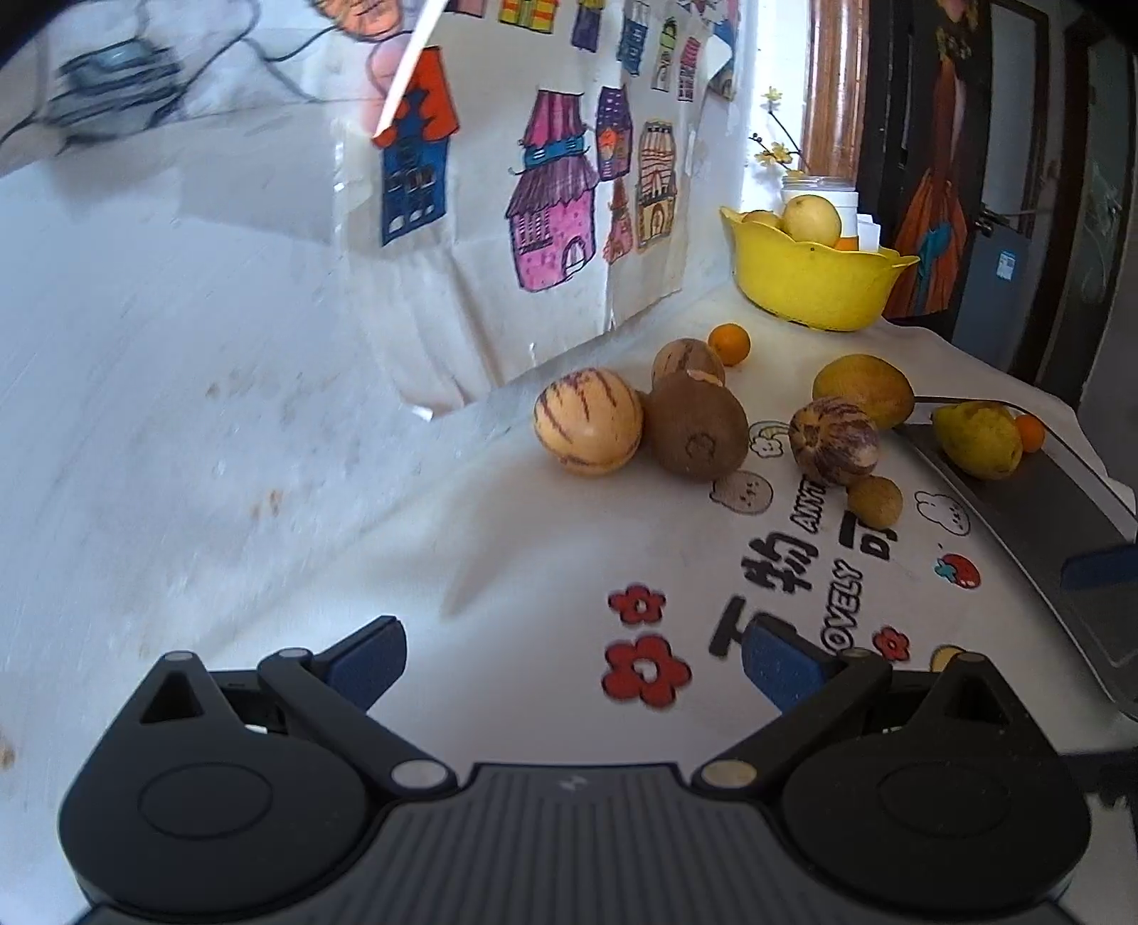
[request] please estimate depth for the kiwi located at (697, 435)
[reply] 0.238 m
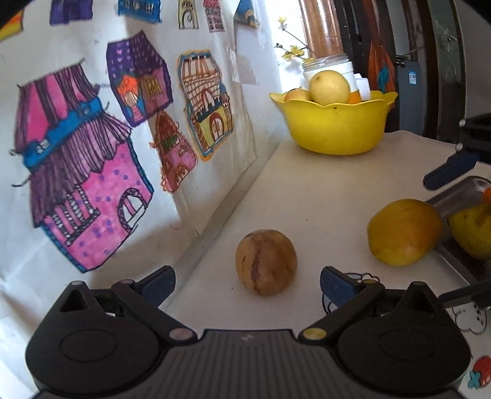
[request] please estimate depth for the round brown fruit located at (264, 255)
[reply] 0.156 m
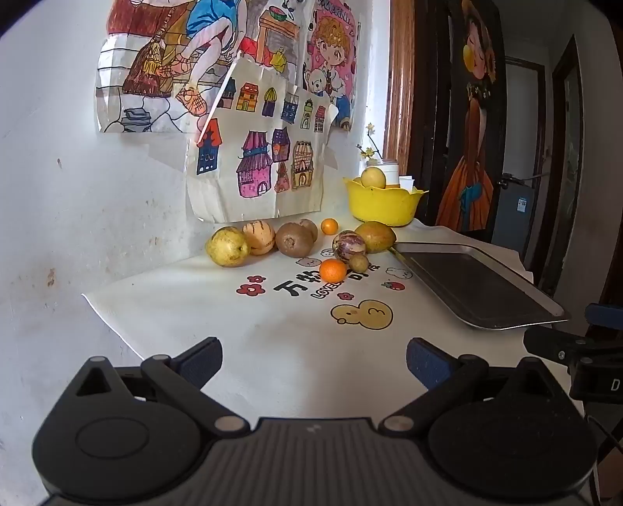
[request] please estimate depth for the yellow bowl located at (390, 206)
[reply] 0.632 m
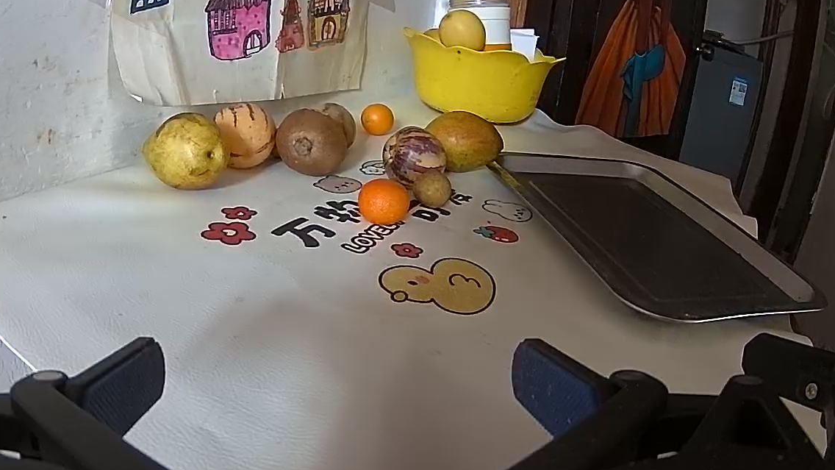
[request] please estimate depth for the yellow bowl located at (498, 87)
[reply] 0.630 m
